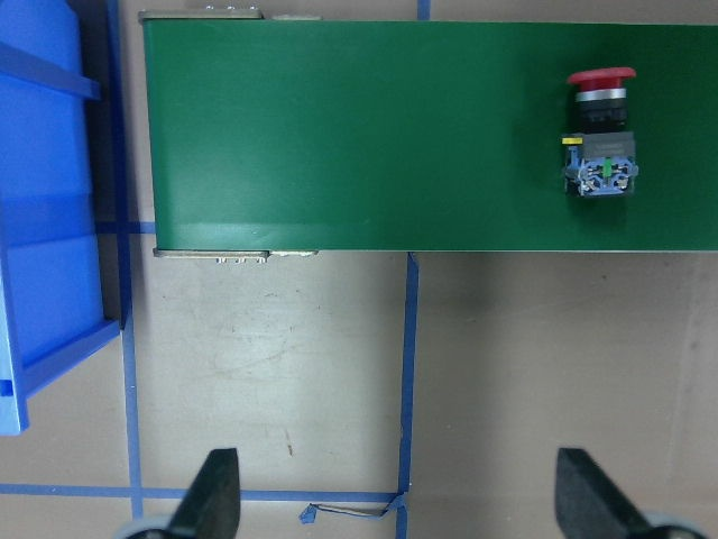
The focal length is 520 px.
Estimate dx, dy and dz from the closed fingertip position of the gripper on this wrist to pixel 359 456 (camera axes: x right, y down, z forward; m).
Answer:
(-0.015, 0.107, 0.303)

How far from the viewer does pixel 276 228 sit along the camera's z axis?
1.177 feet

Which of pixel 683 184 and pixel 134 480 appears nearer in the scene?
pixel 683 184

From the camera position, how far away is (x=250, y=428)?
0.458m

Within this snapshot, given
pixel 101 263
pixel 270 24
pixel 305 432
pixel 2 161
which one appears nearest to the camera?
pixel 2 161

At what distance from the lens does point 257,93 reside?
1.127 feet

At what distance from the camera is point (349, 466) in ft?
1.526

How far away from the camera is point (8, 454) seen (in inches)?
18.10

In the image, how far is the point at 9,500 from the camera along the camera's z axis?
46.8 cm

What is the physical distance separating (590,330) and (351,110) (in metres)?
0.275

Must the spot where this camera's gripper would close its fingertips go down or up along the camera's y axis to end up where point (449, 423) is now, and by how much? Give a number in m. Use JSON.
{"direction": "down", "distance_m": 0.077}

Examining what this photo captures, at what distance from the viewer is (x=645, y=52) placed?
34.4 cm

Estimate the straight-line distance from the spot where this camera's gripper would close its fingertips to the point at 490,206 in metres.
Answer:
0.236

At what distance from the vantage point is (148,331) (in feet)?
1.452

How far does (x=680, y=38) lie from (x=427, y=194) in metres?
0.195

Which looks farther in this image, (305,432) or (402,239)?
(305,432)

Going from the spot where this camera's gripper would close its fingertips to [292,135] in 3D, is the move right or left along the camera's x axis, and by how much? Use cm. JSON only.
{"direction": "left", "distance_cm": 5.9}

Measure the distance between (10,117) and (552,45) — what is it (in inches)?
13.49

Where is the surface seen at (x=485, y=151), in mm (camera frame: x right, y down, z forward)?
(83, -82, 353)

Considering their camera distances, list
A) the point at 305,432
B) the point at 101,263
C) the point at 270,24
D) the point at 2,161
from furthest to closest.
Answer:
1. the point at 305,432
2. the point at 101,263
3. the point at 270,24
4. the point at 2,161

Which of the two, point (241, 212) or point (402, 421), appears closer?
point (241, 212)

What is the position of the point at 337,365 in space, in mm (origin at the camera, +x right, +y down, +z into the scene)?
(-21, 81, 449)

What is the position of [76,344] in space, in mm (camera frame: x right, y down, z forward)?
(-206, 52, 375)

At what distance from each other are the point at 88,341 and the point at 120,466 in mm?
141

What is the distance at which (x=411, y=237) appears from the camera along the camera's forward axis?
0.361 m

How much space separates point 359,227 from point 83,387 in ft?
0.945

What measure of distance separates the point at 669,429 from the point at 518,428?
0.441 feet
